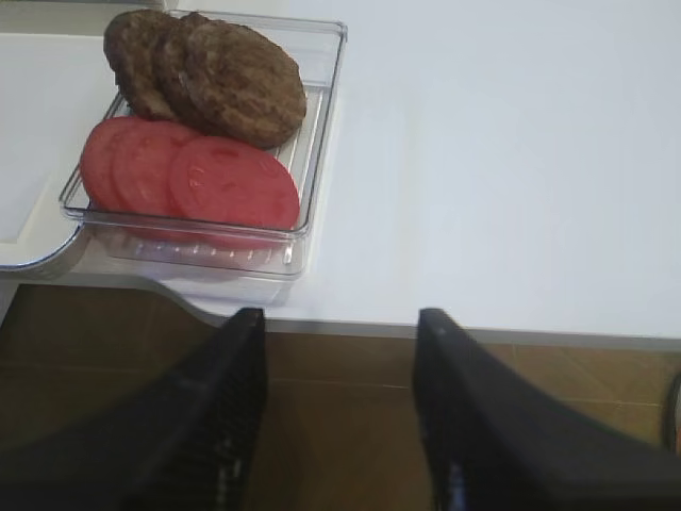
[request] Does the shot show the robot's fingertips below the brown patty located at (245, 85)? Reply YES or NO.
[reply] YES.
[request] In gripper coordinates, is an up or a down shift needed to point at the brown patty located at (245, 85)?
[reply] To aim directly at the brown patty located at (245, 85), the end effector must shift, in its own frame, up.
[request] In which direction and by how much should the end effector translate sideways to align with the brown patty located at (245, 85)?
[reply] Relative to the jaws, the side-to-side position of the brown patty located at (245, 85) is 6.3 cm to the left.
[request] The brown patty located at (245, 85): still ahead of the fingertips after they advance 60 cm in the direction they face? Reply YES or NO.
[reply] NO
